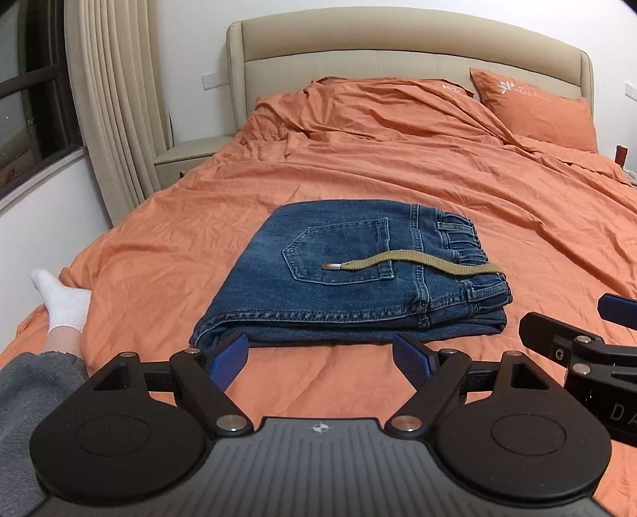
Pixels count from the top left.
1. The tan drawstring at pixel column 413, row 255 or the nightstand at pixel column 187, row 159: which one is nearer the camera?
the tan drawstring
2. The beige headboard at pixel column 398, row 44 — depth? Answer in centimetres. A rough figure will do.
approximately 105 centimeters
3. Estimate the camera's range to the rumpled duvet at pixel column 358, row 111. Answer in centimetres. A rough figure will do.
approximately 94 centimeters
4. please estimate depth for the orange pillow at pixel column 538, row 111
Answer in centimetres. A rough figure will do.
approximately 89 centimeters
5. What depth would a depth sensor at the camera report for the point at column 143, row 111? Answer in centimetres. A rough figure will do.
approximately 116 centimeters
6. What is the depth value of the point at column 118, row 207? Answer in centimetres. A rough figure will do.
approximately 111 centimeters
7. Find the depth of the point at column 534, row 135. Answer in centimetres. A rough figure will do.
approximately 90 centimeters
